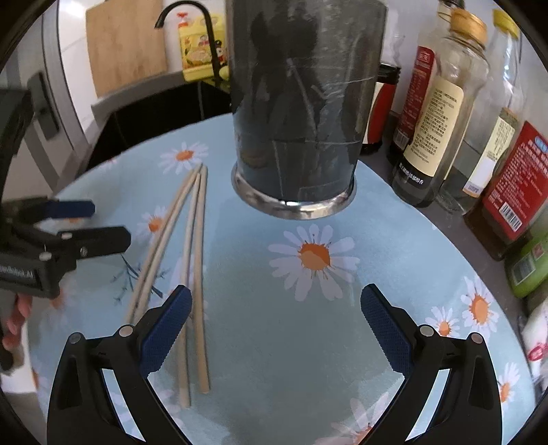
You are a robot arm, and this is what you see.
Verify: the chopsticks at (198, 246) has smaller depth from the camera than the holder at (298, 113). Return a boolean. false
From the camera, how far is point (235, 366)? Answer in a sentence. Point (235, 366) appears at a camera distance of 9.7 centimeters.
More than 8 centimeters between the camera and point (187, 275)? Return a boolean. true
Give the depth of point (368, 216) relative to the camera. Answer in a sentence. Seen from the camera, point (368, 216) lies at a depth of 16.6 centimeters.
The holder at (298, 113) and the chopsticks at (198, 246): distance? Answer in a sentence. The Euclidean distance from the holder at (298, 113) to the chopsticks at (198, 246) measures 11.1 centimeters.
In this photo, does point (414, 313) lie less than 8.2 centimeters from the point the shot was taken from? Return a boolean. false
